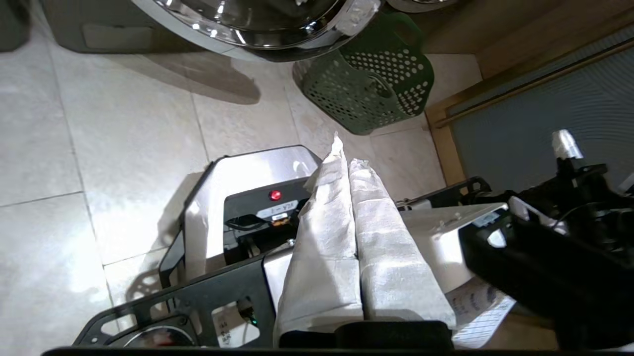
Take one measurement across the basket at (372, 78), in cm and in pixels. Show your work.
True size ≈ 42.4 cm
Edges: (323, 112), (422, 44)
Size in the image = sqrt((422 - 323)^2 + (112 - 44)^2) = 120 px
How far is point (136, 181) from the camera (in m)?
0.93
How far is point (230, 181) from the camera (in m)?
0.79
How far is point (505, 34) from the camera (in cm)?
168.3
